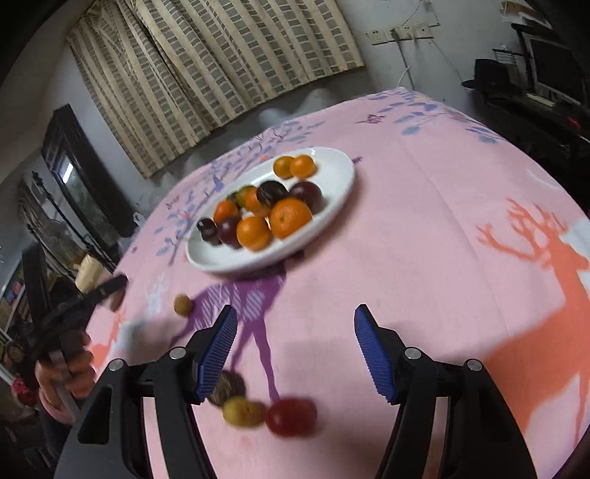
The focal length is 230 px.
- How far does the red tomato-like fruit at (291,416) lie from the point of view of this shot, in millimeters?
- 107 millimeters
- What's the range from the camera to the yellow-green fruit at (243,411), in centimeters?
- 12.4 centimeters
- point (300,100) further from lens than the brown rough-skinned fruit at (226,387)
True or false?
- True
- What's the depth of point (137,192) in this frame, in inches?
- 54.2 inches
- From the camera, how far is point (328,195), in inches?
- 10.8 inches
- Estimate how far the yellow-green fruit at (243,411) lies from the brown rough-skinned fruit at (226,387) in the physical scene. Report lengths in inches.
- 1.2 inches
